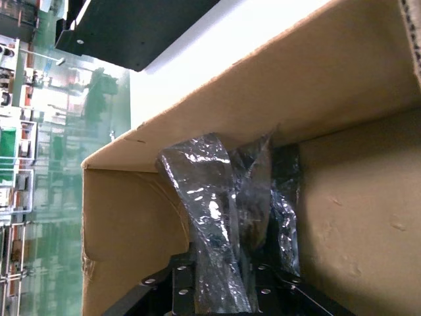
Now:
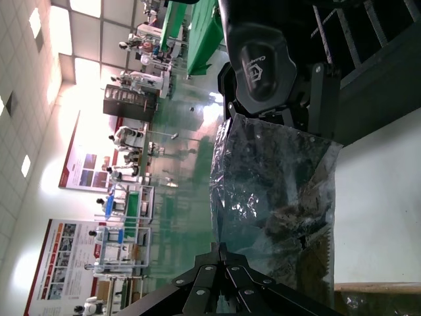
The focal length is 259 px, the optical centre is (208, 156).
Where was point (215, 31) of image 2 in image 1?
out of view
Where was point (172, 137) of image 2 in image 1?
[57, 63]
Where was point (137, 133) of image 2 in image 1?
[4, 50]
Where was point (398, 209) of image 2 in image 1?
hidden
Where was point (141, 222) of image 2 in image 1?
[22, 163]
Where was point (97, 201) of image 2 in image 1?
out of view
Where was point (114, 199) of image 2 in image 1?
out of view
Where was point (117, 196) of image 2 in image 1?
out of view
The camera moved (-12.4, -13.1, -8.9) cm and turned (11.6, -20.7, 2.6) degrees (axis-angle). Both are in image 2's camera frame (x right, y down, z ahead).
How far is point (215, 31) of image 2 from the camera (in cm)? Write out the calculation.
Match in image 1: out of view, so can't triangulate
Depth ≈ 168.2 cm
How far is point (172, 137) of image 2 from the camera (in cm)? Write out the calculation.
Match in image 1: (57, 63)
Lens distortion: small
Without the rotation = (57, 63) rotated by (-11.6, 20.7, -2.6) degrees = (166, 131)
Disparity in x = 166 - 172 = -6 px, too small to triangulate
Depth ≈ 570.9 cm
